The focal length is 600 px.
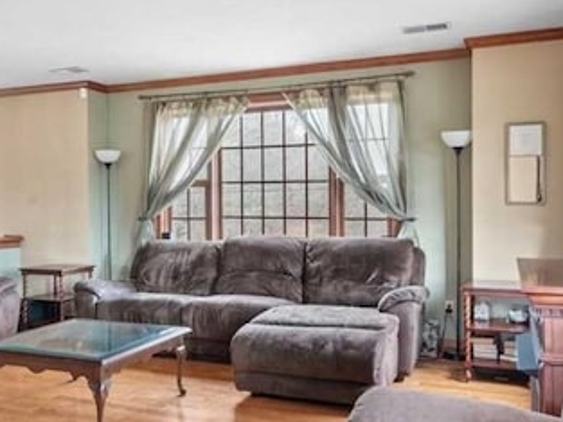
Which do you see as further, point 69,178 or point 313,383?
point 69,178

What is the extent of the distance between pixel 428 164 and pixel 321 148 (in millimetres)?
931

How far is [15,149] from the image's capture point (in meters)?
6.31

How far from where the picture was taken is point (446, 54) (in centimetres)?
505

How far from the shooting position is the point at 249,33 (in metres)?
4.40

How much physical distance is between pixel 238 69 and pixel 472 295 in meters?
2.88

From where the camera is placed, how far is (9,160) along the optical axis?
6334 mm

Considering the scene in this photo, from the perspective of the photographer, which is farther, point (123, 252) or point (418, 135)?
point (123, 252)

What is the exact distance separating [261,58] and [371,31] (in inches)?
43.1

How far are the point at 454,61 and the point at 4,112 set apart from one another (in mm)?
4609

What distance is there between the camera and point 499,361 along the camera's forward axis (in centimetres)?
426

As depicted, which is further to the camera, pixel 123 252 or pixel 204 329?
pixel 123 252

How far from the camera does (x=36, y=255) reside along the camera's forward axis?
244 inches

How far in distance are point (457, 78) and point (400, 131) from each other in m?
0.63

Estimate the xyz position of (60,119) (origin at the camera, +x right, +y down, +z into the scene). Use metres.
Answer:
(-2.29, -0.95, 6.09)

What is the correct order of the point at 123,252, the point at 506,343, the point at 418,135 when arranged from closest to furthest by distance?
the point at 506,343
the point at 418,135
the point at 123,252

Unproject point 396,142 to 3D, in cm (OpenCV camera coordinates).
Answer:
(97, -58, 515)

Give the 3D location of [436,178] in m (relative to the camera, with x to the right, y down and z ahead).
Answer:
(1.30, -0.28, 5.16)

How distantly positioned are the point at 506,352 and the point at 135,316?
110 inches

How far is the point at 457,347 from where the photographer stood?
4904 mm

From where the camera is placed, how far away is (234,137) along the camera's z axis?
19.2 feet

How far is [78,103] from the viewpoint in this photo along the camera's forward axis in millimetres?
6021

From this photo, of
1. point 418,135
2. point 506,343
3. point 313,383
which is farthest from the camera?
point 418,135
